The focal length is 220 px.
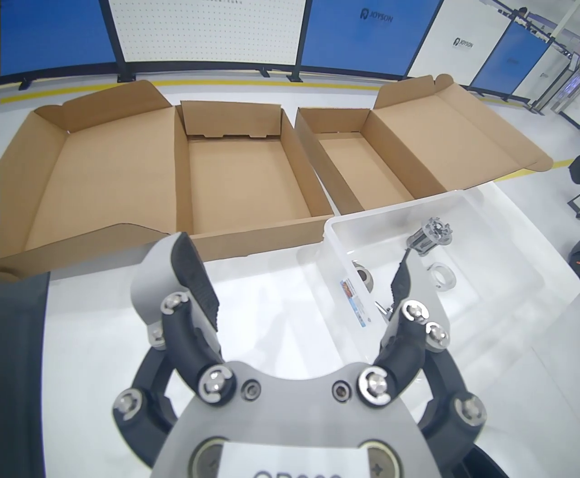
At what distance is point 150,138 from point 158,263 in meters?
0.351

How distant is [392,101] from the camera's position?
521mm

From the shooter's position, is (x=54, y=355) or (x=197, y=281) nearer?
(x=197, y=281)

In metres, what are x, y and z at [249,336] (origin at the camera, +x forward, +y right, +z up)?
(0.271, -0.046, -0.121)

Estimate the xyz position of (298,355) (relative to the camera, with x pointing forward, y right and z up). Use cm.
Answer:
(27.0, 1.6, -14.4)

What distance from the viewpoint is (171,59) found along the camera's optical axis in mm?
953

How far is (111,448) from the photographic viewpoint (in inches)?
7.39

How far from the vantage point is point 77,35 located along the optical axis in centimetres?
77.0

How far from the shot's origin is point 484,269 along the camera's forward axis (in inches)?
14.41

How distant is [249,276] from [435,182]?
0.396 metres

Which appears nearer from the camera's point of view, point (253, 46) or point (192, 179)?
point (192, 179)

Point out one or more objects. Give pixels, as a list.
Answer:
- clear bin [326,228]

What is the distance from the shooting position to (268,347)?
26.9cm

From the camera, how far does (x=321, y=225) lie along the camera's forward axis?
0.319m

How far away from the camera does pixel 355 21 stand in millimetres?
1239

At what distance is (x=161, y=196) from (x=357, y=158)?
1.408 ft

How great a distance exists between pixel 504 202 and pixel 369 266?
19.07 inches

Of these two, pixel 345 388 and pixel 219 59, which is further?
pixel 219 59
